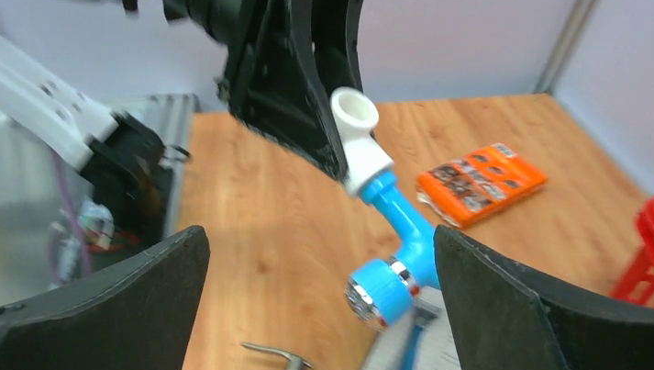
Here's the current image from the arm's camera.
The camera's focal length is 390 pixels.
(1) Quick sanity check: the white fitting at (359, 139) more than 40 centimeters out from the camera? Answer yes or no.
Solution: No.
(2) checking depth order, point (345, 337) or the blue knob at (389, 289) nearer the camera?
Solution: blue knob at (389, 289)
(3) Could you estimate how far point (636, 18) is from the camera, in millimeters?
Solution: 637
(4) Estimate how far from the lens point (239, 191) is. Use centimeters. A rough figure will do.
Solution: 59
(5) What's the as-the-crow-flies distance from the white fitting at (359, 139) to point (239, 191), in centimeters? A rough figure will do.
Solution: 37
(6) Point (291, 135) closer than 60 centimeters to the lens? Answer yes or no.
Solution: Yes.
